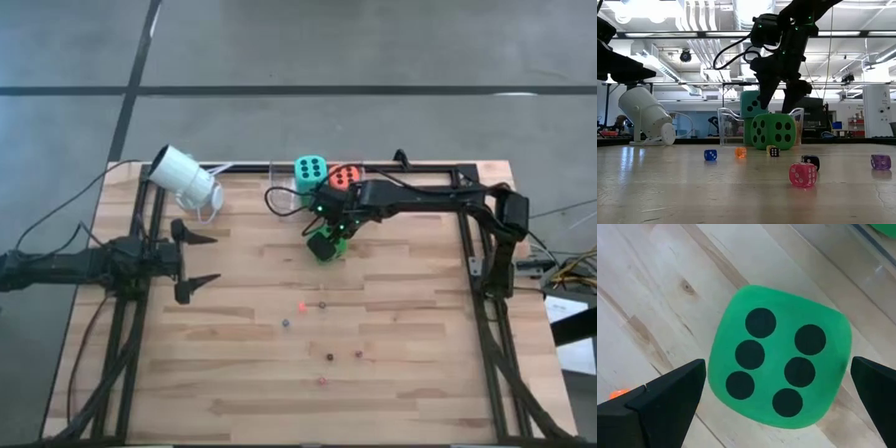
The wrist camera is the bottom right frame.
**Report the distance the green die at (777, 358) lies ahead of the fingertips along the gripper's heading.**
0.6 cm

